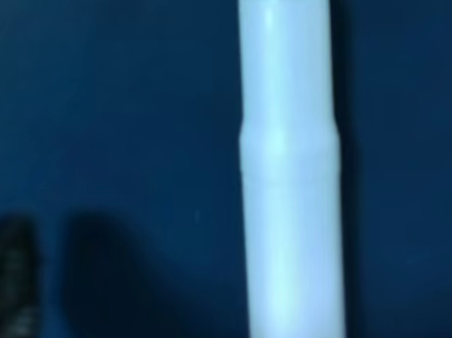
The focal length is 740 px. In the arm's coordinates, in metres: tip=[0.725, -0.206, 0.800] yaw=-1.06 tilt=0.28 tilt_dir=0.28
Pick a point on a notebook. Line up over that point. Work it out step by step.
Notebook: pixel (107, 85)
Spot straight below the gripper: (258, 225)
Error right in the picture ~ -0.029 m
Error up in the picture ~ 0.024 m
Picture right, in the arm's axes = (cos(yaw), sin(yaw)) = (cos(-1.06), sin(-1.06)) = (0.489, -0.872)
Picture up, in the arm's axes = (-sin(yaw), cos(yaw)) = (0.872, 0.489)
Move = error right * picture right + error up * picture up = -0.029 * (0.489, -0.872) + 0.024 * (0.872, 0.489) = (0.007, 0.037) m
New position = tip + move = (0.725, -0.206) + (0.007, 0.037) = (0.732, -0.169) m
Length of the move = sqrt(0.007**2 + 0.037**2) = 0.038 m
Already lined up (within 0.02 m)? 0.038 >= 0.02, so no
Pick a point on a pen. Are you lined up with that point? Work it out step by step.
Pen: pixel (286, 170)
Spot straight below the gripper: (258, 225)
Error right in the picture ~ 0.006 m
Error up in the picture ~ 0.010 m
Picture right, in the arm's axes = (cos(yaw), sin(yaw)) = (cos(-1.06), sin(-1.06)) = (0.489, -0.872)
Picture up, in the arm's axes = (-sin(yaw), cos(yaw)) = (0.872, 0.489)
Move = error right * picture right + error up * picture up = 0.006 * (0.489, -0.872) + 0.010 * (0.872, 0.489) = (0.012, 0.000) m
New position = tip + move = (0.725, -0.206) + (0.012, 0.000) = (0.737, -0.206) m
Length of the move = sqrt(0.012**2 + 0.000**2) = 0.012 m
Lined up (within 0.02 m)? 0.012 < 0.02, so yes
